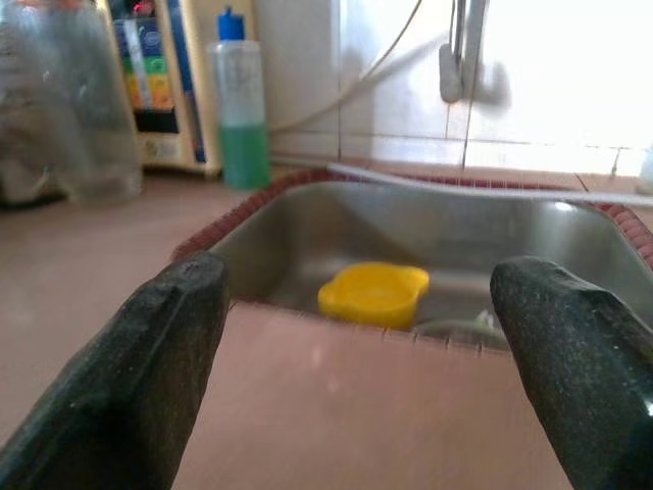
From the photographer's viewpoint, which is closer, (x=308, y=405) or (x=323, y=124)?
(x=308, y=405)

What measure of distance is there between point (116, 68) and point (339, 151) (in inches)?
12.98

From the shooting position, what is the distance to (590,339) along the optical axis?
0.066 meters

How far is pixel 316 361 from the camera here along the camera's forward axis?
0.241 m

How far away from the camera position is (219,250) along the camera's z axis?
0.426 meters

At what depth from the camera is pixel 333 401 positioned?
0.700ft

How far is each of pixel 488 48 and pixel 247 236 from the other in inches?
15.74

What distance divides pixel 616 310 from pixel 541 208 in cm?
49.3

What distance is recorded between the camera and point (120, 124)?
47.6 centimetres

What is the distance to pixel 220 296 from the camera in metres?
0.088

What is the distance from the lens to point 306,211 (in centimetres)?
58.5

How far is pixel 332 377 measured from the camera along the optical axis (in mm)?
230

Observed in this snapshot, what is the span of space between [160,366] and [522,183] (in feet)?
1.825

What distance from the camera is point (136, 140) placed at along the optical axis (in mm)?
503

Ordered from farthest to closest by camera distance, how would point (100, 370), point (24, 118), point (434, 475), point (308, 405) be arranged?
point (24, 118), point (308, 405), point (434, 475), point (100, 370)

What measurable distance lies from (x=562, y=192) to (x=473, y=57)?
0.212 meters

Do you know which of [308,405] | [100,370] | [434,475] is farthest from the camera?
[308,405]

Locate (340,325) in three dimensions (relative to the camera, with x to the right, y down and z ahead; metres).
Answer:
(0.009, 0.056, 0.273)

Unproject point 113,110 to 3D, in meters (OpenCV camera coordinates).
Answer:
(-0.244, -0.149, 0.467)

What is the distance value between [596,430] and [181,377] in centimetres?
6.9

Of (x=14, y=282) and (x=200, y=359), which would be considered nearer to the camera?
(x=200, y=359)

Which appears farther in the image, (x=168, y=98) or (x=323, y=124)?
(x=323, y=124)

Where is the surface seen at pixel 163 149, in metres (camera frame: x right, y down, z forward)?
(-0.217, -0.122, 0.545)
